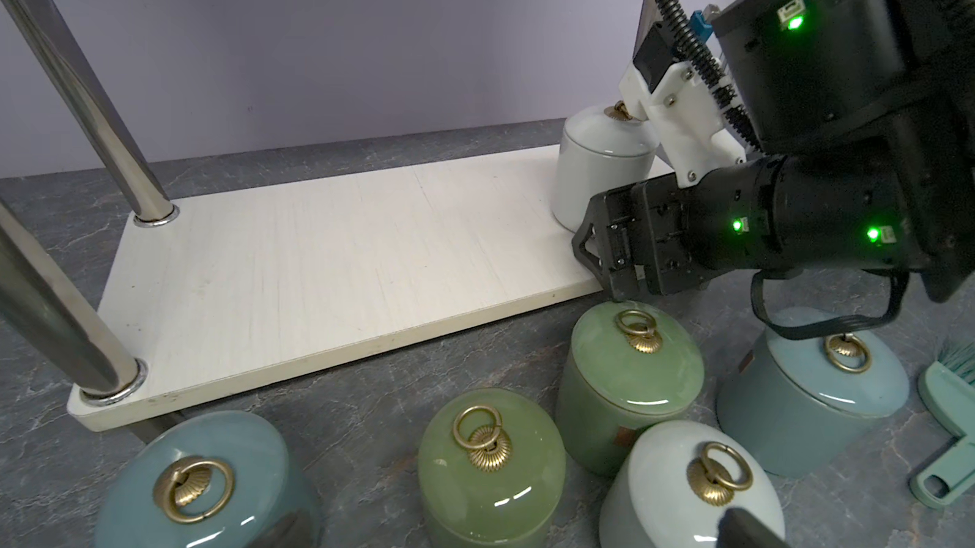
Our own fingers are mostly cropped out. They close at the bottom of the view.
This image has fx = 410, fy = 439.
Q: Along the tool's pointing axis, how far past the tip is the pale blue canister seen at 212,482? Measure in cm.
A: 6.6 cm.
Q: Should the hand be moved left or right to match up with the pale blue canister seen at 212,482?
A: Left.
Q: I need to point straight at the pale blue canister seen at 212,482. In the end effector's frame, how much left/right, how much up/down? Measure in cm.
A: 12.9 cm to the left; 6.1 cm down.
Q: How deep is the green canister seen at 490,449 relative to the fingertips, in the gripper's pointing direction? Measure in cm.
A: 8.3 cm.
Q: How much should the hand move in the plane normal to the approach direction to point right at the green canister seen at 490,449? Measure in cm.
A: 0.7 cm to the left; 6.0 cm down.
